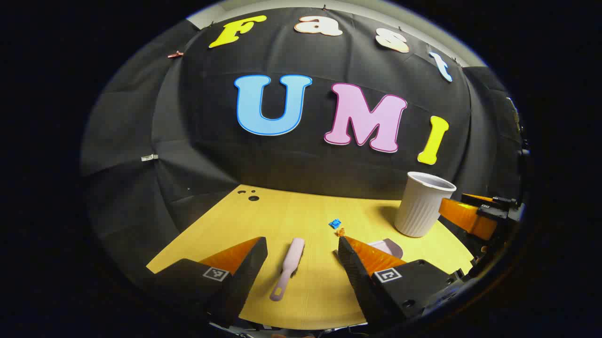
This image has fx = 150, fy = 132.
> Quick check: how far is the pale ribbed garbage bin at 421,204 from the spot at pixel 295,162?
around 52.6 cm
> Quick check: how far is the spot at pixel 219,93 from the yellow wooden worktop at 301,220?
around 68.5 cm
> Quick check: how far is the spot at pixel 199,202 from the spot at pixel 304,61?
around 84.7 cm
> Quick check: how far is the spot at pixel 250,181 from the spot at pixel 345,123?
around 52.0 cm
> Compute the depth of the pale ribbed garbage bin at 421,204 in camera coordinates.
around 35.5 cm
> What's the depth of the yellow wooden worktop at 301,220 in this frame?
around 52.6 cm
